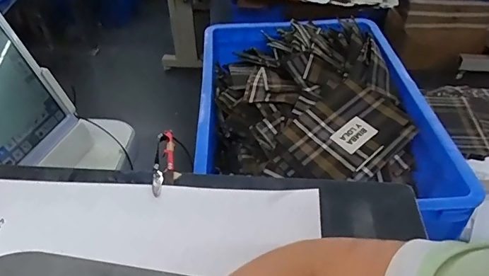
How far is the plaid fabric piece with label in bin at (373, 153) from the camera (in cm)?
59.8
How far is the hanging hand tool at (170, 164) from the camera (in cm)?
44.4
